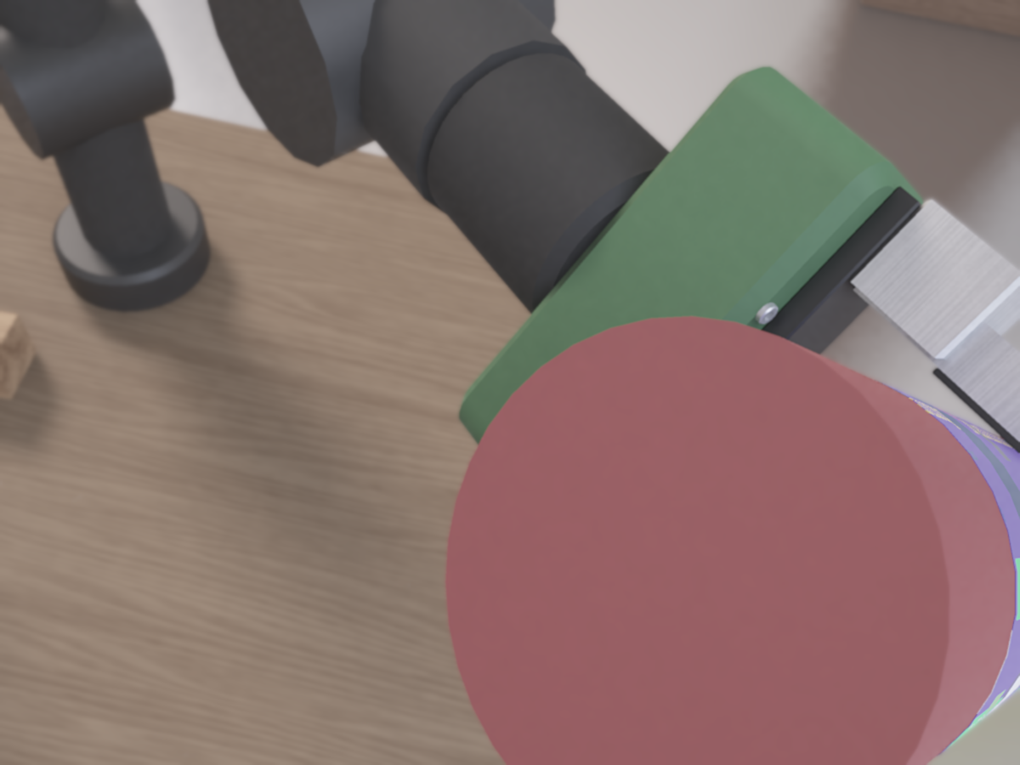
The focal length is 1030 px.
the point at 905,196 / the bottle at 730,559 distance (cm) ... 12.5
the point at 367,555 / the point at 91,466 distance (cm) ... 17.5
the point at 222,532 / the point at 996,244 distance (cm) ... 167.5
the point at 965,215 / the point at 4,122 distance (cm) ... 166.2
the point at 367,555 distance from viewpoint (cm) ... 58.9
